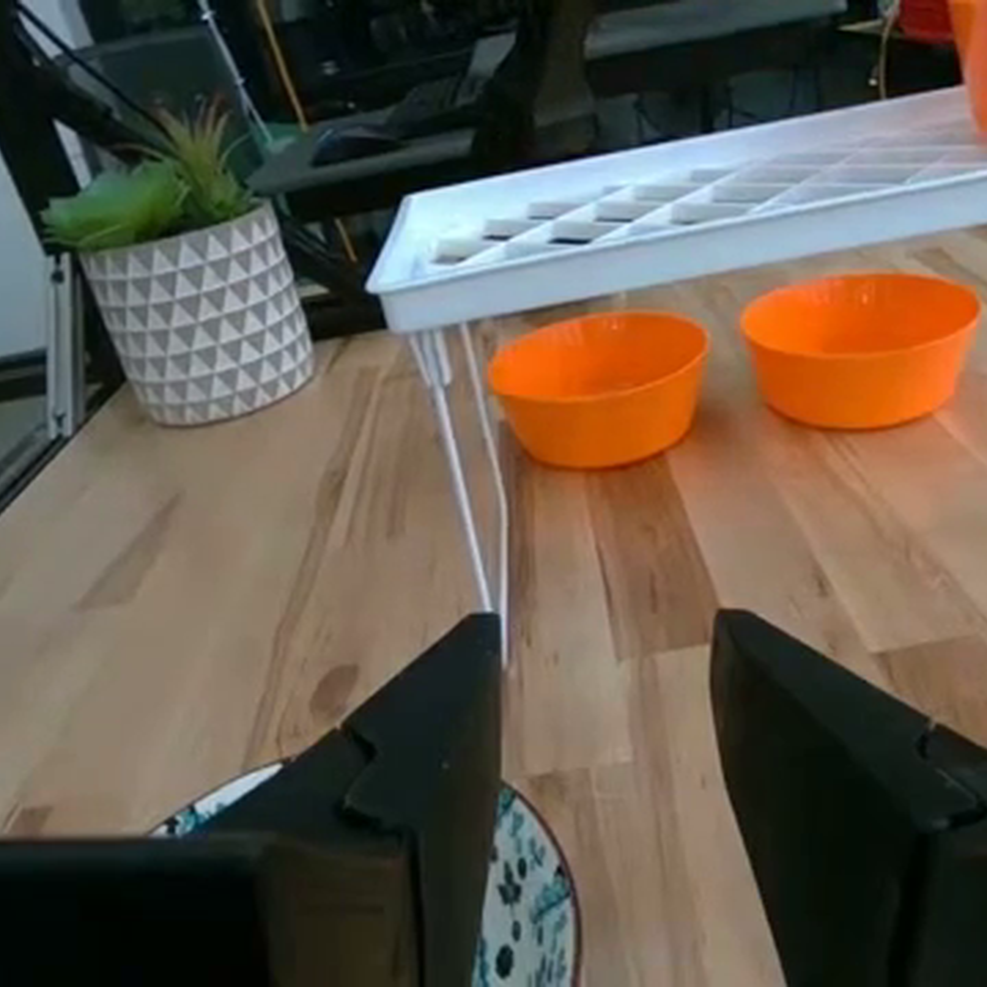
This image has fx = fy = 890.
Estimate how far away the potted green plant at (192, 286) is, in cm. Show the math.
Physical size ≈ 17.7 cm
Edges: (133, 168), (253, 409)
Apparent size = √((253 − 133)² + (409 − 168)²) = 269 px
Distance from the camera = focal length × physical size / apparent size = 890 × 17.7 / 269 = 58.6 cm
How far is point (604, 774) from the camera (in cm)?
28.5
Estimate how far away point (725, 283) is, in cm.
68.4
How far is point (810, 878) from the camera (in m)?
0.076
